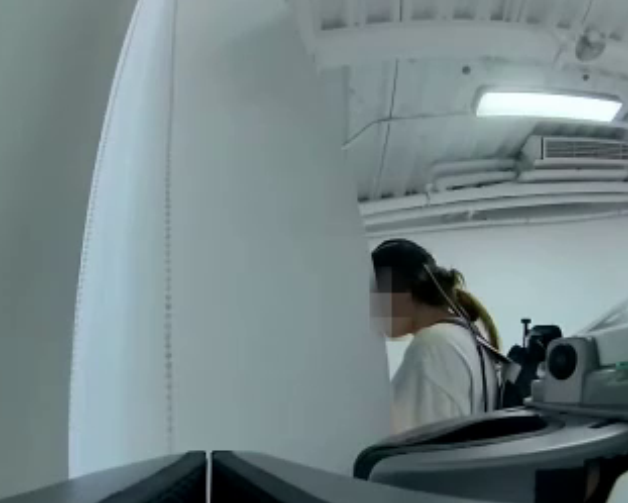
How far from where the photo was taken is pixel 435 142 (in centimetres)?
229.8

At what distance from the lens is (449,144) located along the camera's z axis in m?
2.33

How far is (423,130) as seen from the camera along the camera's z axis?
7.112 ft

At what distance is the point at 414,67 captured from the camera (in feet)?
5.64

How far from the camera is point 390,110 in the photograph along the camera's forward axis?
1974mm

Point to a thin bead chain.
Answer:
[168, 289]

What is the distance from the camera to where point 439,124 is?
2.13 m

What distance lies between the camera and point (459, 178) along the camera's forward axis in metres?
2.49
